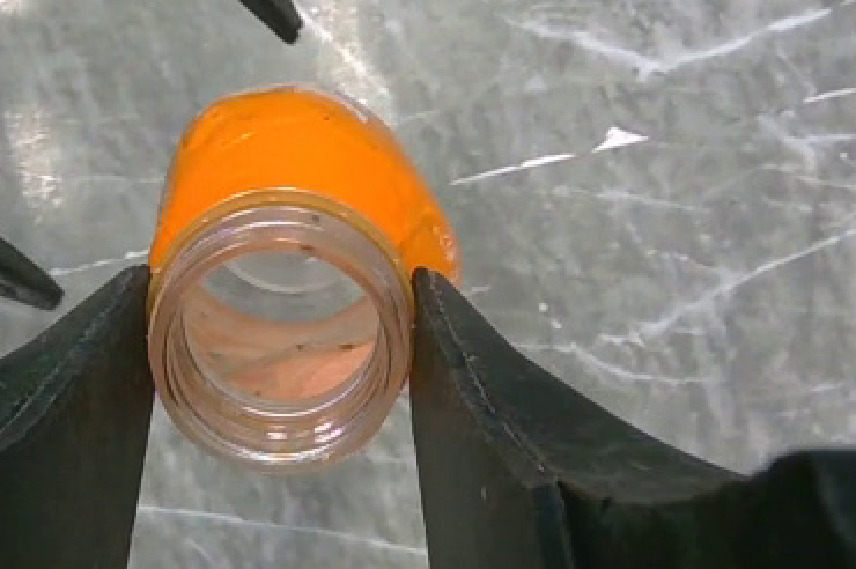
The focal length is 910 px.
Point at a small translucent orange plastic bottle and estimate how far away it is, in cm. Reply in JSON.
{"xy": [299, 220], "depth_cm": 13.5}
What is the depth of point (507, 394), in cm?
9.2
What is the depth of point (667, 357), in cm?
44.1
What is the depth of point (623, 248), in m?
0.44
